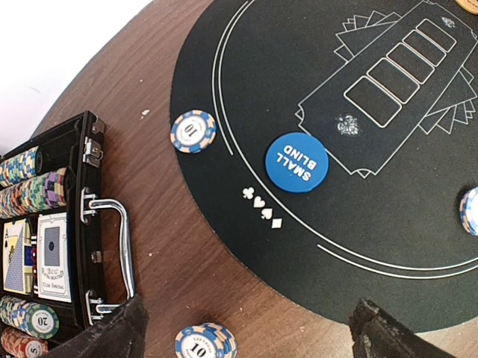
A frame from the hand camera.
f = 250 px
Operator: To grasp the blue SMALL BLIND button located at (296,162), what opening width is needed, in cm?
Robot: ~5.0 cm
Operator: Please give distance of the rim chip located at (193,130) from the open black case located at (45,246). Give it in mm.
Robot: ~198 mm
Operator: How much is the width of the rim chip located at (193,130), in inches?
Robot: ~1.7 in
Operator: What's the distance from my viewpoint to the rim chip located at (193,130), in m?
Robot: ~0.209 m
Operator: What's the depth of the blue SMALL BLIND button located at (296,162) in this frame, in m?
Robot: ~0.189 m
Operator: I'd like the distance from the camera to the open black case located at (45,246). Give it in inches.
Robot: ~7.9 in
